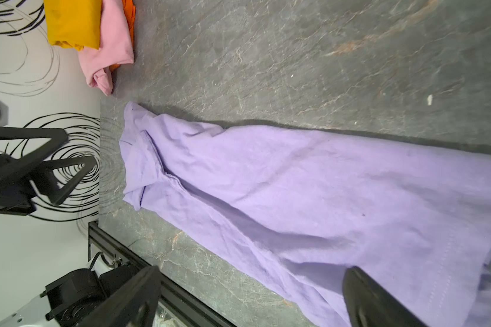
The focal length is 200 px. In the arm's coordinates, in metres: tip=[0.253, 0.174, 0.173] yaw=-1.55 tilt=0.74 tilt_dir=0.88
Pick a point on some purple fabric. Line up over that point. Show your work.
Purple fabric: pixel (303, 204)
Spot straight below the gripper: (331, 213)
Gap right in the image ≈ -0.031 m
Gap up in the image ≈ 0.006 m
Image right, in the arm's axes = (cos(yaw), sin(yaw)) = (cos(-1.55), sin(-1.55)) = (0.021, -1.000)
Image up, in the arm's axes = (-sin(yaw), cos(yaw)) = (1.000, 0.021)
Move = gap right · image right + gap up · image up = -0.031 · (0.021, -1.000) + 0.006 · (1.000, 0.021) = (0.005, 0.031) m
Target = tip + move = (0.253, 0.174) + (0.005, 0.031) = (0.258, 0.205) m
Distance to move = √(0.005² + 0.031²) = 0.031 m
Lined up before the move (within 0.02 m)? 0.031 ≥ 0.02, so no
